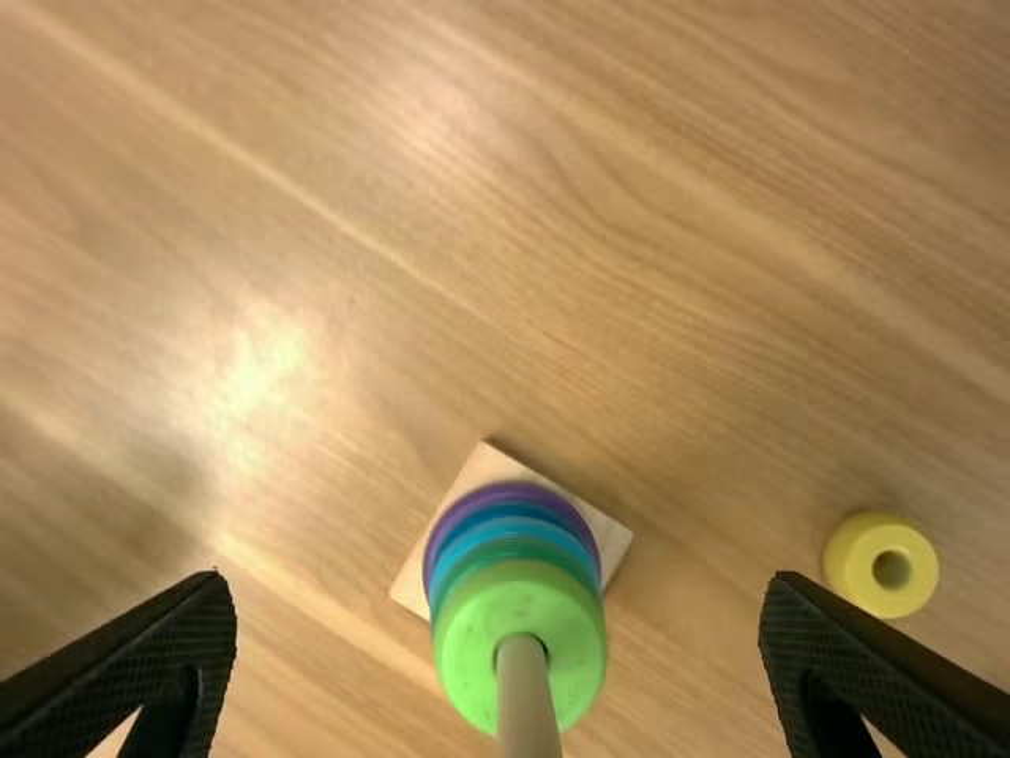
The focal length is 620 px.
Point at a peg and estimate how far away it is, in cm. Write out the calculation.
Position in the image: (524, 695)
Endpoints: (500, 703), (549, 694)
Size in the image = √((549 − 500)² + (703 − 694)²) = 50 px
Actual size ≈ 1.2 cm
Depth = focal length × actual size / size in the image = 620 × 1.2 / 50 = 14.9 cm
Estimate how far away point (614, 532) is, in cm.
28.2
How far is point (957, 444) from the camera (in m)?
0.298
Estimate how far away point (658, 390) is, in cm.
29.9
